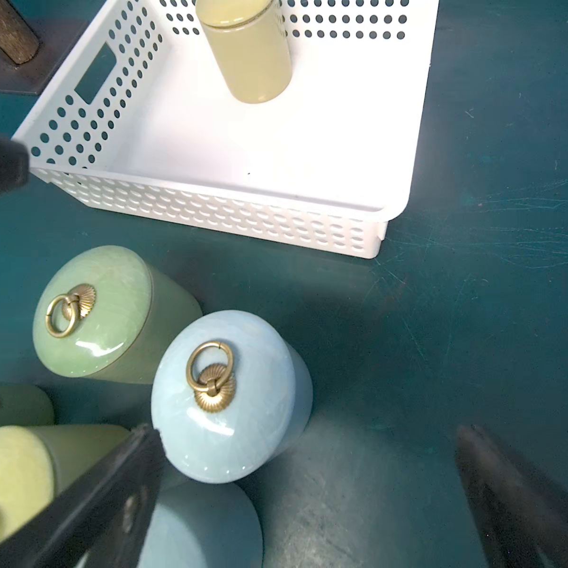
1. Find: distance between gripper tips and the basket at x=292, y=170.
27.7 centimetres
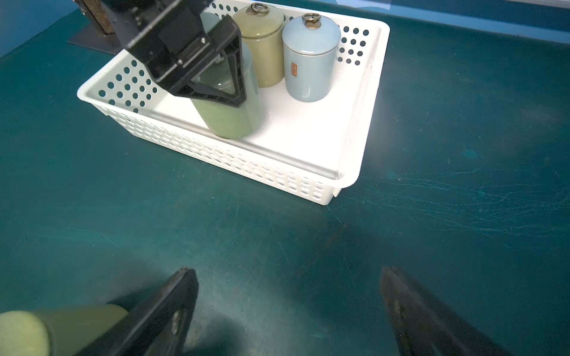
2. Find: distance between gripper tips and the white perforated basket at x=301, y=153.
21.2 centimetres
